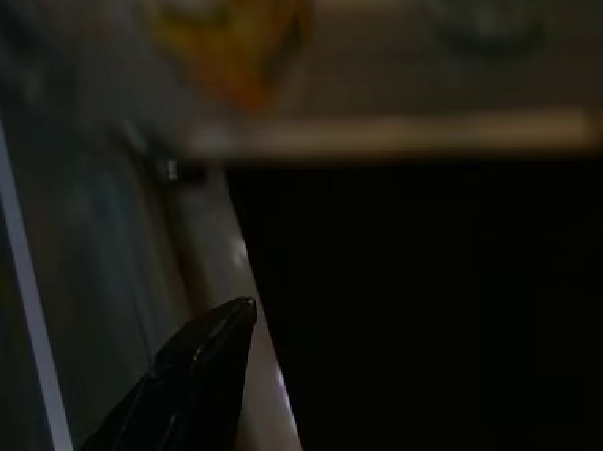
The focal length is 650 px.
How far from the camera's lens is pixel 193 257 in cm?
64.2

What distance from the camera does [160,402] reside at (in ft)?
0.269

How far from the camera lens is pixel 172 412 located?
80mm

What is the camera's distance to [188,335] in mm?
98
